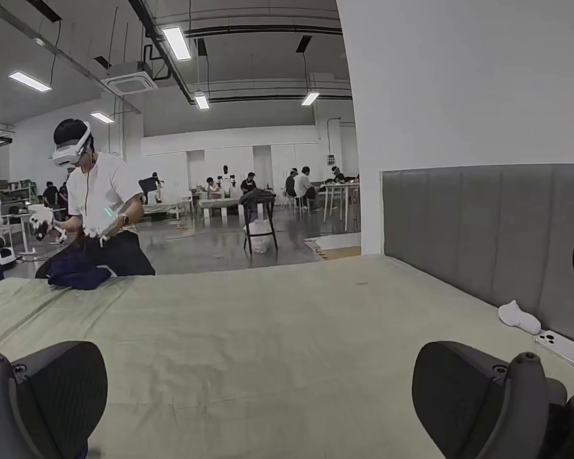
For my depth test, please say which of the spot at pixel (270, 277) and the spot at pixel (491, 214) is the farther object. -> The spot at pixel (270, 277), it's more distant.
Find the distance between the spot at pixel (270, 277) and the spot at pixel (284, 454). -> ~73.4 cm
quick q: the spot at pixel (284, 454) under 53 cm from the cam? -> Yes
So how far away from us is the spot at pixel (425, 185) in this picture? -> It's about 89.1 cm away.
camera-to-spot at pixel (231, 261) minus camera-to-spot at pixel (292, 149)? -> Depth difference is -497.2 cm.
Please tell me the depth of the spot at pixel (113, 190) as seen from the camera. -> Close to 122.0 cm.
